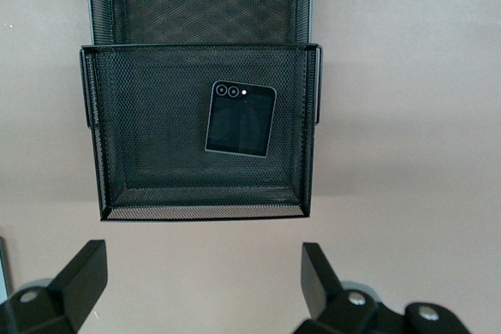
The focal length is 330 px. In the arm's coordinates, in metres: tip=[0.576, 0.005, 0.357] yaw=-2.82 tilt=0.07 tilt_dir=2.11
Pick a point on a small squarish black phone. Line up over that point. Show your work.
Small squarish black phone: at (241, 106)
Going straight down, the gripper lands at: (214, 147)
Gap right in the image ≈ 0.030 m
Gap up in the image ≈ 0.047 m
Image right, in the arm's axes = (cos(yaw), sin(yaw)) = (cos(-2.82), sin(-2.82)) = (-0.949, -0.316)
Image up, in the arm's axes = (-sin(yaw), cos(yaw)) = (0.316, -0.949)
Move = gap right × image right + gap up × image up = 0.030 × (-0.949, -0.316) + 0.047 × (0.316, -0.949) = (-0.014, -0.054) m
Target = tip + move = (0.576, 0.005) + (-0.014, -0.054) = (0.562, -0.049) m
Length of the move = √((-0.014)² + (-0.054)²) = 0.056 m
Lined up before the move (within 0.02 m)? 0.056 ≥ 0.02, so no
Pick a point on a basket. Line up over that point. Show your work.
Basket: at (146, 90)
Going straight down, the gripper lands at: (214, 147)
Gap right in the image ≈ -0.101 m
Gap up in the image ≈ 0.059 m
Image right, in the arm's axes = (cos(yaw), sin(yaw)) = (cos(-2.82), sin(-2.82)) = (-0.949, -0.316)
Image up, in the arm's axes = (-sin(yaw), cos(yaw)) = (0.316, -0.949)
Move = gap right × image right + gap up × image up = -0.101 × (-0.949, -0.316) + 0.059 × (0.316, -0.949) = (0.114, -0.024) m
Target = tip + move = (0.576, 0.005) + (0.114, -0.024) = (0.690, -0.019) m
Length of the move = √(0.114² + (-0.024)²) = 0.116 m
Lined up before the move (within 0.02 m)? 0.116 ≥ 0.02, so no
